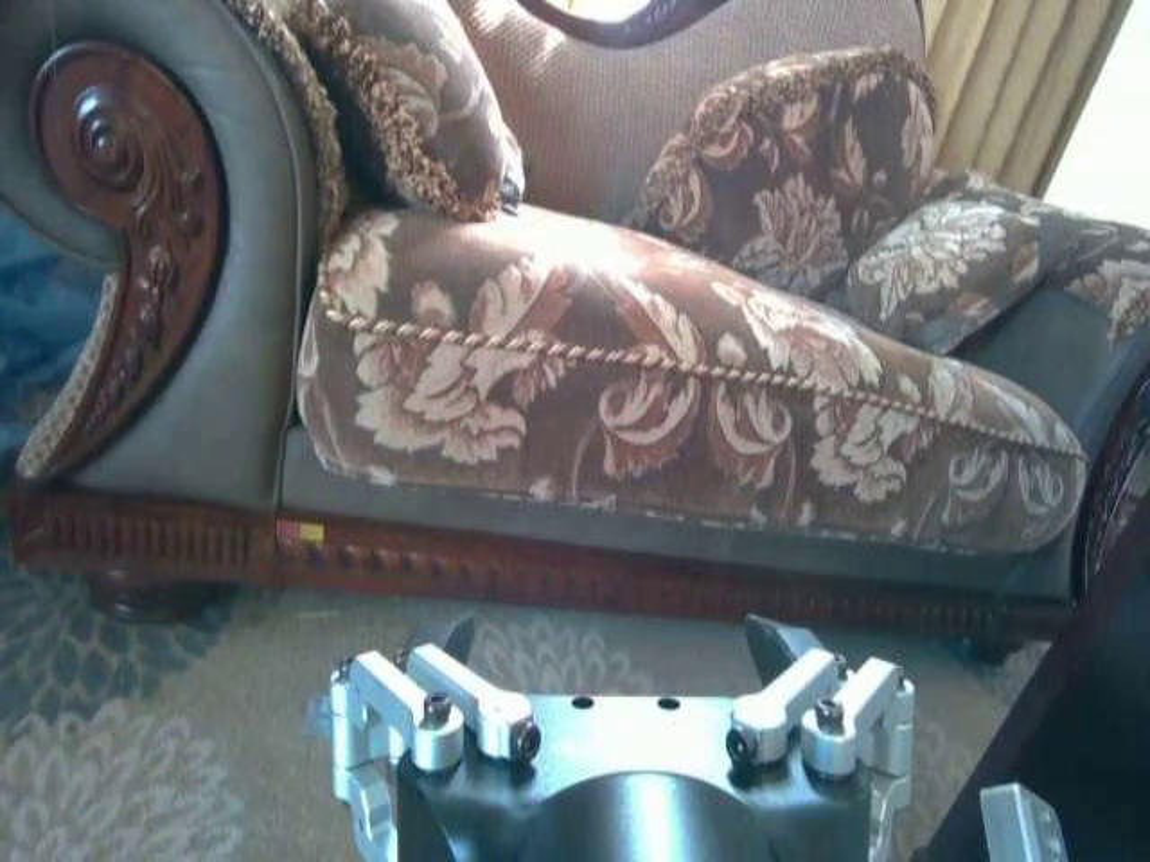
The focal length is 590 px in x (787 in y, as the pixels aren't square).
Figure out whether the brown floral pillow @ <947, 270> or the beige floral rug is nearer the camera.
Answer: The beige floral rug
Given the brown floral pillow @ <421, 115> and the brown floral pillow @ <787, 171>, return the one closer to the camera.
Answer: The brown floral pillow @ <421, 115>
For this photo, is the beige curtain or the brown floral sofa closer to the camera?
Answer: The brown floral sofa
